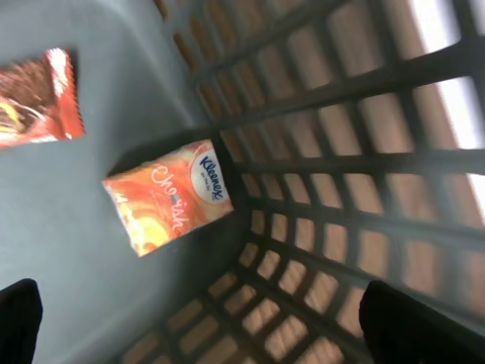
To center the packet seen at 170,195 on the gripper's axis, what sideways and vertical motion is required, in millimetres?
Move the gripper 20 mm to the left and 28 mm down.
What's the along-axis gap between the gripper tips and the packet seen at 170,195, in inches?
That'd be 4.5 in.
